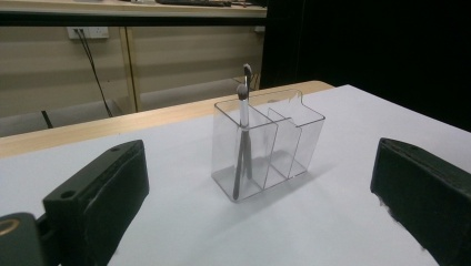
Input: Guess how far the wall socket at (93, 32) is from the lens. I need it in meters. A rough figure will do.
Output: Somewhere near 1.15 m.
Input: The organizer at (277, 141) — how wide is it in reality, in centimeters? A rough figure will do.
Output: Looks like 13 cm.
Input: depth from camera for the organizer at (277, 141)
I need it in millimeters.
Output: 257 mm, roughly.
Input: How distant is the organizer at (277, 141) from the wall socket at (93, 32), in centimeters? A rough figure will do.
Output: About 125 cm.
